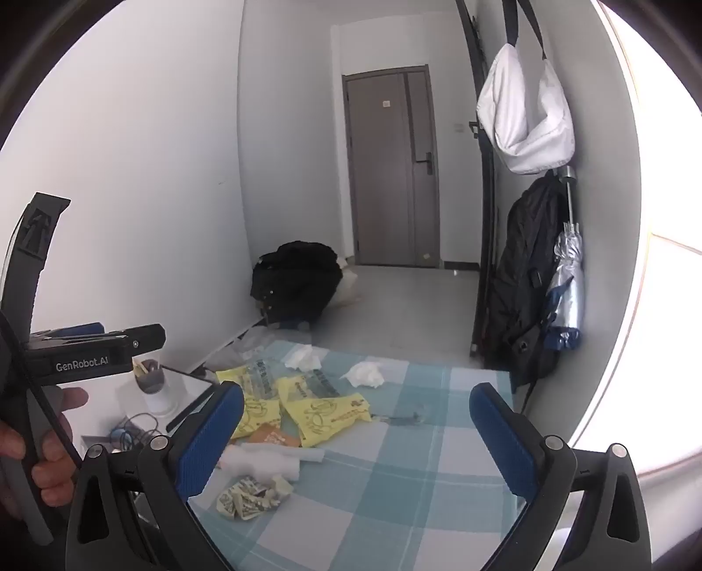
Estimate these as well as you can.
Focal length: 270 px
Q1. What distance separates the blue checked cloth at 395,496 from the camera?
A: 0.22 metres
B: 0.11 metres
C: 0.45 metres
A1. A

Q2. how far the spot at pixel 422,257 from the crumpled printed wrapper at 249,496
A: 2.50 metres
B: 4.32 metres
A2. A

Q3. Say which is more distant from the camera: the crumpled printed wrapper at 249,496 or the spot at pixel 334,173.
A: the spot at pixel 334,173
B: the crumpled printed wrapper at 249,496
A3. A

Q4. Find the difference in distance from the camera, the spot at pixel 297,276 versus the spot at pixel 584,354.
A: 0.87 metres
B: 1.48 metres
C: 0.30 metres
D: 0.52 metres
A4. A

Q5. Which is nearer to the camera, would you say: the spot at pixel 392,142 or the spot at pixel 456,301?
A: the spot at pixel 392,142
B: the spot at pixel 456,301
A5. B

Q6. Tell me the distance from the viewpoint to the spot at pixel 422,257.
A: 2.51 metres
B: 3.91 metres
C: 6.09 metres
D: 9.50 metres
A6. A

